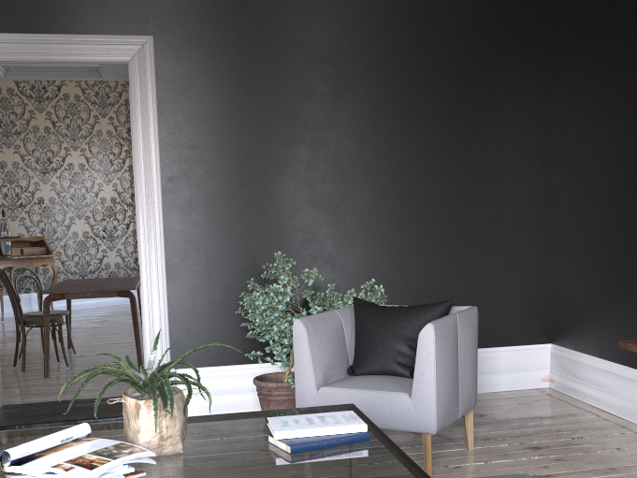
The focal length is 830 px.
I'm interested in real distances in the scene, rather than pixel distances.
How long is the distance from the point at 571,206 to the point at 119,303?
9932mm

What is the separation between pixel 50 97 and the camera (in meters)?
13.4

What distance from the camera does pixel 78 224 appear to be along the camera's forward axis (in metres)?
13.7

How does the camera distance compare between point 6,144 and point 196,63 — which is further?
point 6,144

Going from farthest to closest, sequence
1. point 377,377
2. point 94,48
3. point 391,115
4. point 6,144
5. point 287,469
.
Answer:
point 6,144 → point 391,115 → point 94,48 → point 377,377 → point 287,469

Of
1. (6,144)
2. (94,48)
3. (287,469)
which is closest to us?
(287,469)

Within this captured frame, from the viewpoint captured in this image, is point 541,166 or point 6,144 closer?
point 541,166

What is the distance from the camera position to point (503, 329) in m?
6.06

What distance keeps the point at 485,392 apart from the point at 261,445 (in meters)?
3.62

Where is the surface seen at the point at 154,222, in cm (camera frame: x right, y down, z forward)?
(-108, -11, 557)

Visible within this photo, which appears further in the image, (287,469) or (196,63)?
(196,63)

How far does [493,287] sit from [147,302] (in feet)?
8.10

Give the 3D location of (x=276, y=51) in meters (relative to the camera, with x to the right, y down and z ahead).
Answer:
(-0.28, -1.26, 5.73)

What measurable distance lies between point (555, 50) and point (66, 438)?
186 inches

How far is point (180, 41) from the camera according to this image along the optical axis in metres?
5.62

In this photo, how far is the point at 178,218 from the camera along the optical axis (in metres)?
5.63

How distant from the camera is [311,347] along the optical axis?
4.25 meters

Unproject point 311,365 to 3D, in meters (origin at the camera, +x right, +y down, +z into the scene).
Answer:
(-0.04, 0.65, 4.23)

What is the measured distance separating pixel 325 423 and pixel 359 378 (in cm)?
155

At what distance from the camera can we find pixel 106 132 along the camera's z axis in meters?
14.1

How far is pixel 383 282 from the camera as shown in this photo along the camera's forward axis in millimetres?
5887

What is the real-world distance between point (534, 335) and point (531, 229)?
789 millimetres

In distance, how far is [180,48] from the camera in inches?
221
